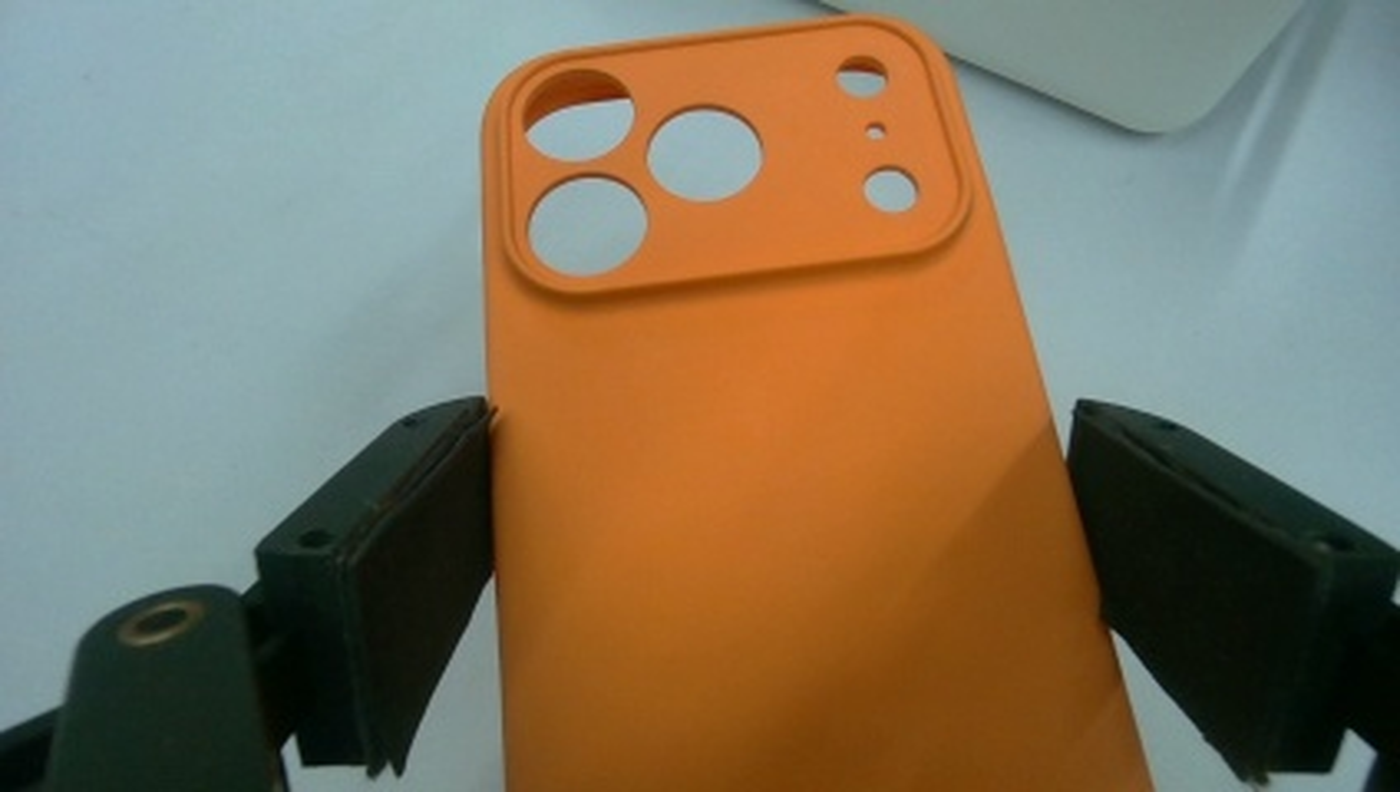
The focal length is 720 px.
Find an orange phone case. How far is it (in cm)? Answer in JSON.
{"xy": [800, 595], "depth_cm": 7.6}
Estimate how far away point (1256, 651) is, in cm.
6.1
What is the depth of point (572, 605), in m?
0.077
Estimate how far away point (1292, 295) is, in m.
0.197
